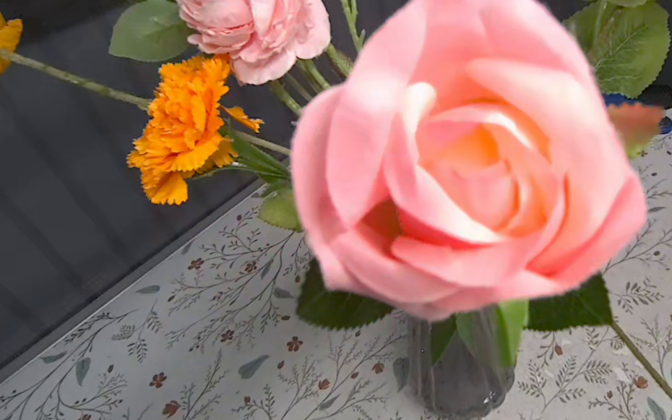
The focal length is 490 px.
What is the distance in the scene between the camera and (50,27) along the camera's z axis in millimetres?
572

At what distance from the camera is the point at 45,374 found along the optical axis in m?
0.634

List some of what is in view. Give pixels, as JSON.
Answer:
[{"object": "rose", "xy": [468, 147]}]

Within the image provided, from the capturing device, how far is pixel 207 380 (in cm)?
56.5

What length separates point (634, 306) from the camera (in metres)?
0.459

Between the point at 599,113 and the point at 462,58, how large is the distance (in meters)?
0.024

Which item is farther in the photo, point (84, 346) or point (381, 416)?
point (84, 346)

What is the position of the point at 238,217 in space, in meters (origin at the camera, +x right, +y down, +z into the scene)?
(-0.123, 0.008, 0.730)

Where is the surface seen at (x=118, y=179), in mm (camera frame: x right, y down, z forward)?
(-254, -38, 682)

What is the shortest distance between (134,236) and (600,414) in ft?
1.971

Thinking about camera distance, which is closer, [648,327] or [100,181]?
[648,327]

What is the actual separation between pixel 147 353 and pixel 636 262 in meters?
0.554

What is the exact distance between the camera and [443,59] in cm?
7.7

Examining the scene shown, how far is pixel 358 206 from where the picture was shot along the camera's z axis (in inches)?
2.95

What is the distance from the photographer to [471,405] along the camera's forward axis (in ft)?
1.393

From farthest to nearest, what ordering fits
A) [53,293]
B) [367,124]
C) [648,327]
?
[53,293]
[648,327]
[367,124]

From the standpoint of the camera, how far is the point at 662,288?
46.1 centimetres

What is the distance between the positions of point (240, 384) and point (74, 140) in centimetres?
31.9
